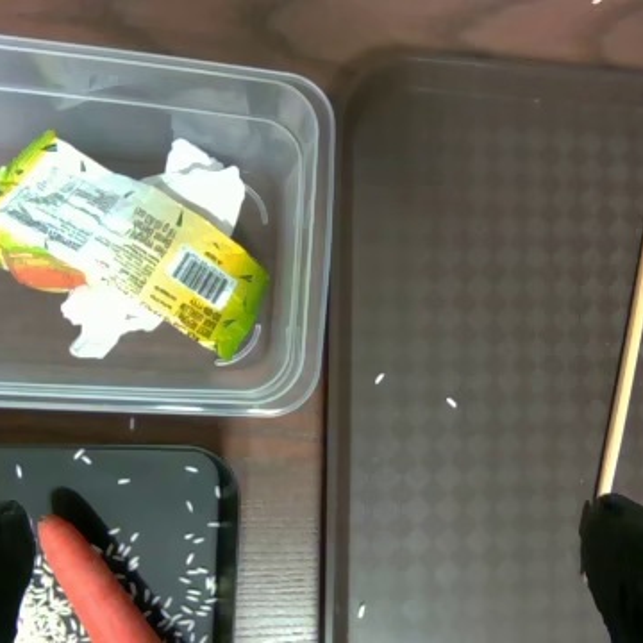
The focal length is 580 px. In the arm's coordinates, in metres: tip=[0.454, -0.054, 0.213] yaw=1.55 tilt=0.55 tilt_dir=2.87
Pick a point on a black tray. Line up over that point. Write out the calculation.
Black tray: at (504, 152)
Spot straight below the gripper: (242, 416)
Gap right in the picture ~ 0.149 m
Gap up in the picture ~ 0.153 m
Picture right, in the arm's axes = (cos(yaw), sin(yaw)) = (cos(1.55), sin(1.55)) = (0.021, 1.000)
Picture up, in the arm's axes = (-sin(yaw), cos(yaw)) = (-1.000, 0.021)
Move = gap right * picture right + gap up * picture up = 0.149 * (0.021, 1.000) + 0.153 * (-1.000, 0.021) = (-0.150, 0.152) m
Target = tip + move = (0.454, -0.054) + (-0.150, 0.152) = (0.304, 0.098) m
Length of the move = sqrt((-0.150)**2 + 0.152**2) = 0.214 m
Lined up before moving (within 0.02 m)? 0.214 >= 0.02, so no
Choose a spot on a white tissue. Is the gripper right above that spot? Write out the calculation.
White tissue: at (99, 309)
Spot straight below the gripper: (242, 416)
Gap right in the picture ~ -0.073 m
Gap up in the picture ~ 0.054 m
Picture right, in the arm's axes = (cos(yaw), sin(yaw)) = (cos(1.55), sin(1.55)) = (0.021, 1.000)
Picture up, in the arm's axes = (-sin(yaw), cos(yaw)) = (-1.000, 0.021)
Move = gap right * picture right + gap up * picture up = -0.073 * (0.021, 1.000) + 0.054 * (-1.000, 0.021) = (-0.056, -0.072) m
Target = tip + move = (0.454, -0.054) + (-0.056, -0.072) = (0.398, -0.126) m
Length of the move = sqrt((-0.056)**2 + (-0.072)**2) = 0.091 m
Lined up (within 0.02 m)? 0.091 >= 0.02, so no
